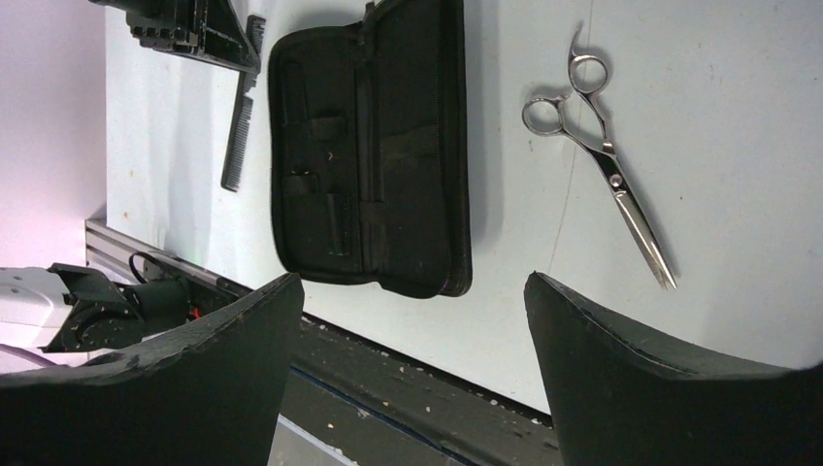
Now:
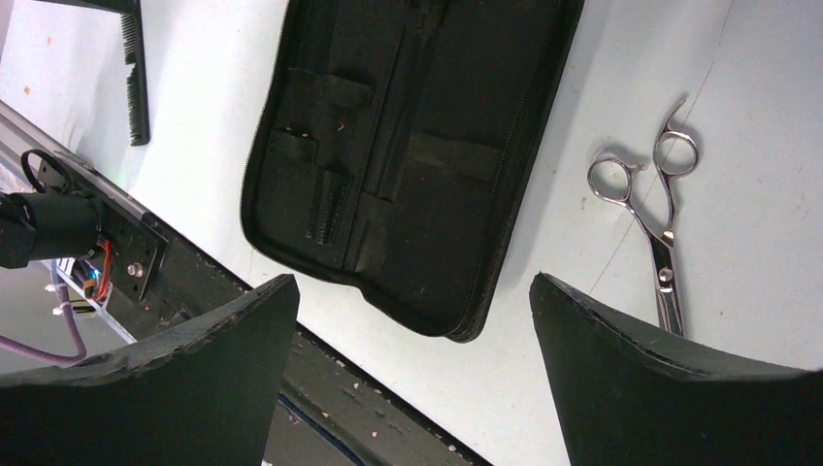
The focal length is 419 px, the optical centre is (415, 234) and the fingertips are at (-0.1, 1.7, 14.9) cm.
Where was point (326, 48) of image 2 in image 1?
[304, 100]
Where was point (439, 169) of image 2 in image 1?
[404, 159]
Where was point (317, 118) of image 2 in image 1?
[312, 156]
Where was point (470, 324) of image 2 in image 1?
[459, 277]
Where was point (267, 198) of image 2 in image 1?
[294, 233]
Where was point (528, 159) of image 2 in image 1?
[459, 123]
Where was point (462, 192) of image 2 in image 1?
[425, 170]
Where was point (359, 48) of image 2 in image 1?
[327, 91]
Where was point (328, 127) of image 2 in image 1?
[321, 160]
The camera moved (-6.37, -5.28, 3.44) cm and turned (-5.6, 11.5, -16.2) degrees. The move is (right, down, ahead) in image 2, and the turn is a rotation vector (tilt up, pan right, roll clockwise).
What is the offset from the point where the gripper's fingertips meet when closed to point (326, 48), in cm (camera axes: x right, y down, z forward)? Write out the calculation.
Same point in image 1: (304, 100)
Lens distortion: small
Corrected for the turn = (304, 100) rotated by (5.6, -11.5, 16.2) degrees = (256, 1)
Parallax in x = 256 - 326 = -70 px
Pixels from centre = 256 - 415 = -159 px
Depth = (focal length × move right - pixels from centre × move ahead) / parallax = (419 × (-6.37) - (-159) × 3.44) / (-70) = (-2669.03 - (-546.96)) / (-70) = -2122.07 / (-70) = 30.3 cm
Right of the camera ≈ -6.5 cm
Down from the camera ≈ -13.6 cm
Offset = (right, down, depth) - fingertips = (-6.5, -13.6, 30.3) - (-0.1, 1.7, 14.9) = (-6.4, -15.3, 15.4) cm
Between the fingers? no
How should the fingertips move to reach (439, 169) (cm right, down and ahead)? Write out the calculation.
Same point in image 1: (404, 159)
Lens distortion: small
Corrected for the turn = (404, 159) rotated by (5.6, -11.5, 16.2) degrees = (347, 102)
Parallax in x = 347 - 439 = -92 px
Pixels from centre = 347 - 415 = -68 px
Depth = (focal length × move right - pixels from centre × move ahead) / parallax = (419 × (-6.37) - (-68) × 3.44) / (-92) = (-2669.03 - (-233.92)) / (-92) = -2435.11 / (-92) = 26.5 cm
Right of the camera = (x - centre x) × depth / focal length = (439 - 415) × 26.5 / 419 = 1.5 cm
Down from the camera = (y - centre y) × depth / focal length = (169 - 234) × 26.5 / 419 = -4.1 cm
Offset = (right, down, depth) - fingertips = (1.5, -4.1, 26.5) - (-0.1, 1.7, 14.9) = (1.6, -5.8, 11.6) cm
Between the fingers? no
